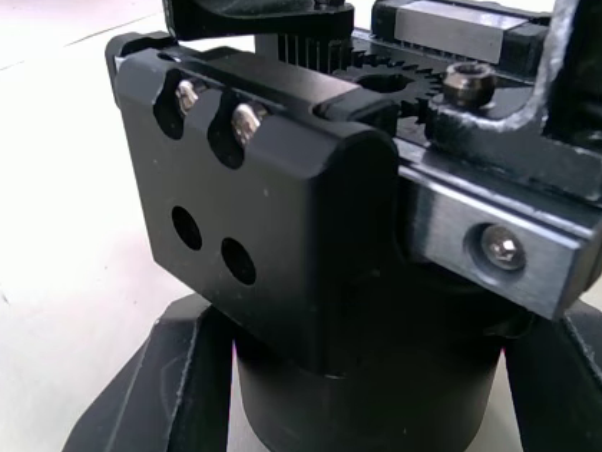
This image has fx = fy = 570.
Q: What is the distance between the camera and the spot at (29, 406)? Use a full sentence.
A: Seen from the camera, the spot at (29, 406) lies at a depth of 10.9 cm.
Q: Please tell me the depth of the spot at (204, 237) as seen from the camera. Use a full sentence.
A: The distance from the camera to the spot at (204, 237) comes out to 7.0 cm.
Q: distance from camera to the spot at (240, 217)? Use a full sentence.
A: The distance from the camera to the spot at (240, 217) comes out to 6.3 cm.
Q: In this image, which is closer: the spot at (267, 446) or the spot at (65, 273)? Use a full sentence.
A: Between the spot at (267, 446) and the spot at (65, 273), the lens is nearest to the spot at (267, 446).
